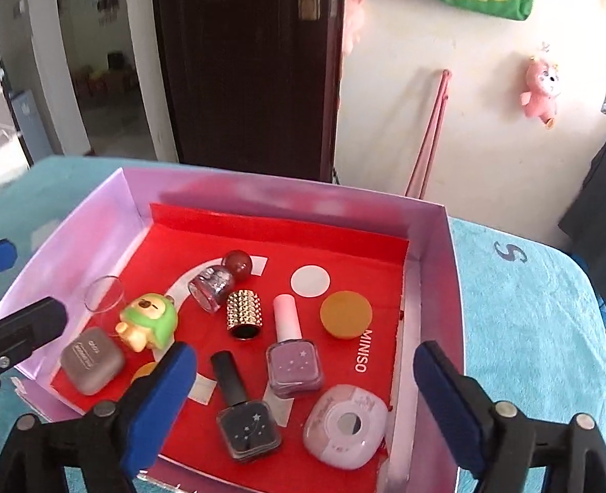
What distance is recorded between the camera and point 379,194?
0.771 ft

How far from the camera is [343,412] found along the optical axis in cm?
15.7

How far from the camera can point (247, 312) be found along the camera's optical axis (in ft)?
0.69

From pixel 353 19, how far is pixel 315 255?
0.94 meters

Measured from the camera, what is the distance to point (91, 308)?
0.23 m

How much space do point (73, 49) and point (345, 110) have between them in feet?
15.20

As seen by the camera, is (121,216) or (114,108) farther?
(114,108)

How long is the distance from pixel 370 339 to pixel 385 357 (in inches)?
0.70

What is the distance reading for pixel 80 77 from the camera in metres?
3.06

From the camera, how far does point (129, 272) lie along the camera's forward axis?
0.26 m

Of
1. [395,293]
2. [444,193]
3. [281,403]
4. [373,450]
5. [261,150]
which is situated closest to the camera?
[373,450]

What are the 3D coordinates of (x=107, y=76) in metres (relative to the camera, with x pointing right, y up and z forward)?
(-2.481, 2.196, 2.980)

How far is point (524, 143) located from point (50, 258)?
1347 millimetres

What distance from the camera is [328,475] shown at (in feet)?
0.49

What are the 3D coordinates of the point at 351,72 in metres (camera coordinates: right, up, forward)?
(0.173, 0.629, 1.000)

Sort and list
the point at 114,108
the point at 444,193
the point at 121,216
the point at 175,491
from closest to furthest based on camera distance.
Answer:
the point at 175,491 < the point at 121,216 < the point at 444,193 < the point at 114,108

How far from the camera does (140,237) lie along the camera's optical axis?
0.30m

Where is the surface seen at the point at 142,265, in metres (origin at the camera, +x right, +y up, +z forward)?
(-0.151, -0.017, 0.267)

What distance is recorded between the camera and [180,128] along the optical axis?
1.25 metres

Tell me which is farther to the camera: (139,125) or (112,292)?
(139,125)

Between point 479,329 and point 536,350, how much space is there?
6.1 cm

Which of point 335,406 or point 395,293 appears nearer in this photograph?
point 335,406

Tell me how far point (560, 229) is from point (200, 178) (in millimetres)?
1508
